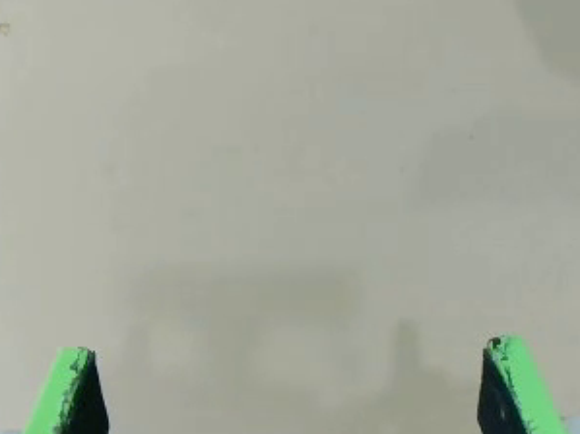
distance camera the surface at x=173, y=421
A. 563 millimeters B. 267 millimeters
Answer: B. 267 millimeters
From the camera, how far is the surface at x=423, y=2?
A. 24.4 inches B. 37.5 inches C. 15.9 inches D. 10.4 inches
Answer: D. 10.4 inches
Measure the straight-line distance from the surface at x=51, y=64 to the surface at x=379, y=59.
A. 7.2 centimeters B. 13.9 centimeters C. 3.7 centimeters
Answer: B. 13.9 centimeters
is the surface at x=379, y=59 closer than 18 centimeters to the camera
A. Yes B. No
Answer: B. No
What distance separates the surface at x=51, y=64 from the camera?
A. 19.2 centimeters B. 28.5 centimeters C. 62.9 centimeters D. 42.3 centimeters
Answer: B. 28.5 centimeters
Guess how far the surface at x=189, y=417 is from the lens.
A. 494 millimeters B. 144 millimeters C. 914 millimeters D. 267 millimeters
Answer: D. 267 millimeters
